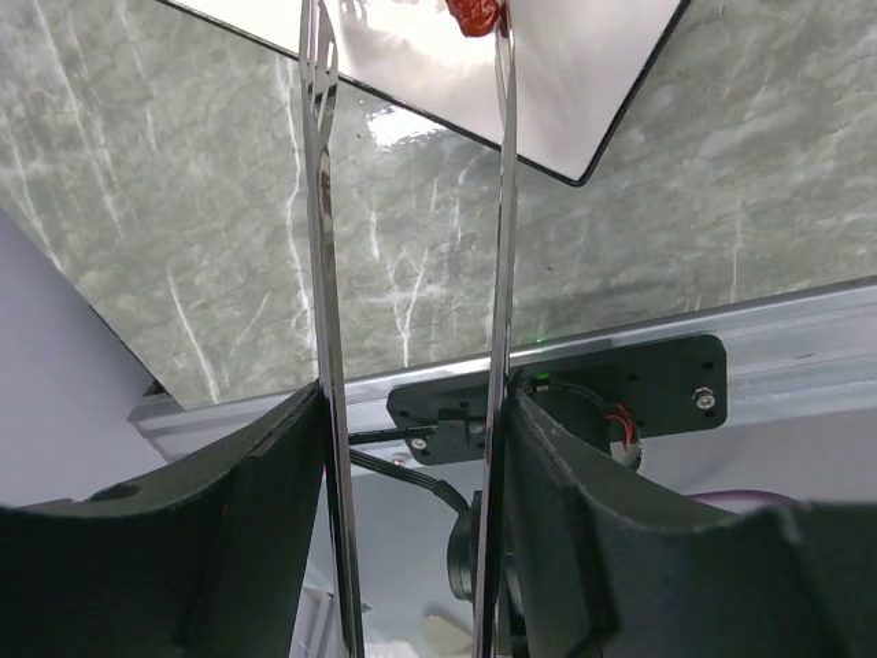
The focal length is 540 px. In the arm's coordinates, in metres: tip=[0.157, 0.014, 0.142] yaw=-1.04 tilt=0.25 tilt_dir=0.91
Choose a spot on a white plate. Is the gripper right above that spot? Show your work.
White plate: pixel (585, 51)
Going straight down, the gripper lands at: (454, 196)
Offset right in the image ≈ 0.048 m
Offset up in the image ≈ 0.068 m
Image right, in the arm's axes = (cos(yaw), sin(yaw)) = (cos(-1.04), sin(-1.04)) = (0.506, -0.862)
Image up, in the arm's axes = (-sin(yaw), cos(yaw)) = (0.862, 0.506)
Move = offset right · image right + offset up · image up = 0.048 · (0.506, -0.862) + 0.068 · (0.862, 0.506) = (0.083, -0.007) m
Goal = tip + move = (0.157, 0.014) + (0.083, -0.007) = (0.240, 0.007) m
Length of the move = √(0.083² + (-0.007)²) = 0.083 m
Lined up (within 0.02 m)? 0.083 ≥ 0.02, so no
